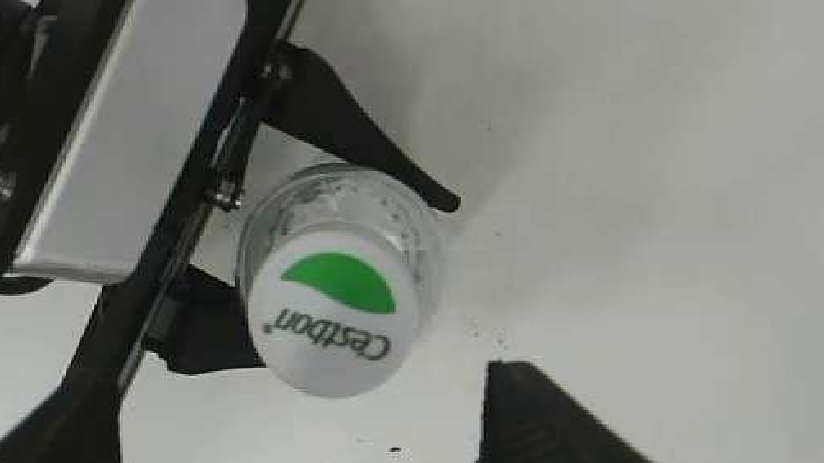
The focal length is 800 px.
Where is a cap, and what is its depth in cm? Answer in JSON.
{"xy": [338, 319], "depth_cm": 14.7}
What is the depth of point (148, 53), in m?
0.150
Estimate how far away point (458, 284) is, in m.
0.320
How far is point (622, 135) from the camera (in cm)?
30.9
